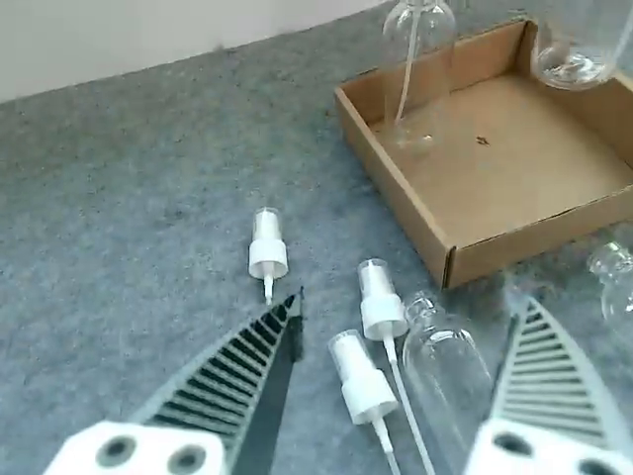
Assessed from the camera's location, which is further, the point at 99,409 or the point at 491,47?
the point at 491,47

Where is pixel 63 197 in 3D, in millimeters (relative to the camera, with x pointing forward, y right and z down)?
(345, -194, -30)

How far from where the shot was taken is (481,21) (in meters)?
0.39

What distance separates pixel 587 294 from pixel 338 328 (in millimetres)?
133

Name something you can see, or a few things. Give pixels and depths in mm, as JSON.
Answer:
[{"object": "uncapped bottle", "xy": [445, 367], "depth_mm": 226}]

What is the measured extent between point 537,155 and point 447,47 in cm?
9.5

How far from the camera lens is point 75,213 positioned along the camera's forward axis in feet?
1.09

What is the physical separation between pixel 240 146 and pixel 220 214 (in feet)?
0.22

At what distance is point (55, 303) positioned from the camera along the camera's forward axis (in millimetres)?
288

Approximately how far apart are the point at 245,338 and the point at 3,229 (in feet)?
1.03

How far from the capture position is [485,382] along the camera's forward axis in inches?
8.63

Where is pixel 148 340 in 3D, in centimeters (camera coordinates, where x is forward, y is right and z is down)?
(26.1, -9.8, 6.1)

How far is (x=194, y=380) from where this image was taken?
3.75 inches

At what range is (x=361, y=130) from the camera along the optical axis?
0.914 ft

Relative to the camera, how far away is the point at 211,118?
374mm

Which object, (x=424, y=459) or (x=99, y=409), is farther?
(x=99, y=409)

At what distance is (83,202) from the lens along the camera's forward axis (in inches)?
13.33
